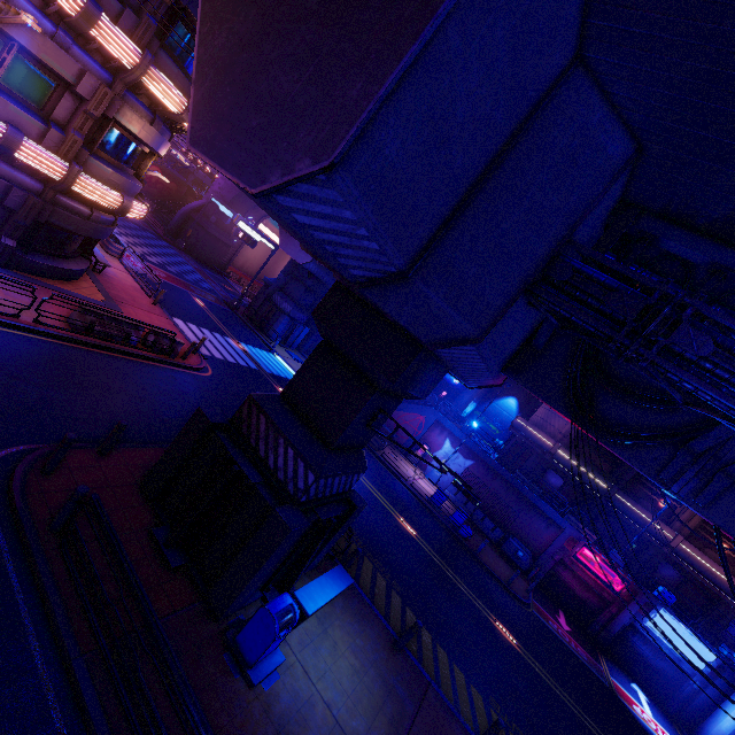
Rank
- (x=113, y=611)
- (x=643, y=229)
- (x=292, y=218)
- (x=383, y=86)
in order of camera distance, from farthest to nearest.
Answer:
(x=643, y=229), (x=113, y=611), (x=292, y=218), (x=383, y=86)

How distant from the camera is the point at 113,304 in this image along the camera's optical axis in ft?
57.8

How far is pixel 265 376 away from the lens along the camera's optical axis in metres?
24.9

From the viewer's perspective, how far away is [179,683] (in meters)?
5.36

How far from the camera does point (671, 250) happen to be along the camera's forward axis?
7984 mm

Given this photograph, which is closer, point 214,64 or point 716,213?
point 214,64

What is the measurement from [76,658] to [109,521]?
200 centimetres

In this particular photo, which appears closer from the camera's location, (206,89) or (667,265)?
(206,89)

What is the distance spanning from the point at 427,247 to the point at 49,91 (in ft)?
50.3

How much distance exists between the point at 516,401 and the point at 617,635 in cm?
2647

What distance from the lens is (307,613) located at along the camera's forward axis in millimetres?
8766

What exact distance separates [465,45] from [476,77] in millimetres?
514

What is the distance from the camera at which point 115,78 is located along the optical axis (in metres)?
13.2

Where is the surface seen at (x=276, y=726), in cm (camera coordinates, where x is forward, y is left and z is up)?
(695, 173, -679)

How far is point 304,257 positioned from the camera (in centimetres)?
3120

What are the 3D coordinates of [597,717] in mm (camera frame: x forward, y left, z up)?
(16016, -10035, -15240)

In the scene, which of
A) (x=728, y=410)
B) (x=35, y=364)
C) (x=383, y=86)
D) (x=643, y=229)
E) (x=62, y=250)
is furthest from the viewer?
(x=62, y=250)

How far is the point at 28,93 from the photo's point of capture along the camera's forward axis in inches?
485

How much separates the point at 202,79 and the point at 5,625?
29.0ft

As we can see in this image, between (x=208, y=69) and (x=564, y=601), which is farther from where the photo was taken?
(x=564, y=601)

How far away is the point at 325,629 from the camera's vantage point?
9.70 m

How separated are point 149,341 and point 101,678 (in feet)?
43.2

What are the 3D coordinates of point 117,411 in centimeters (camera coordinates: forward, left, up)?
(1175, 799, -141)
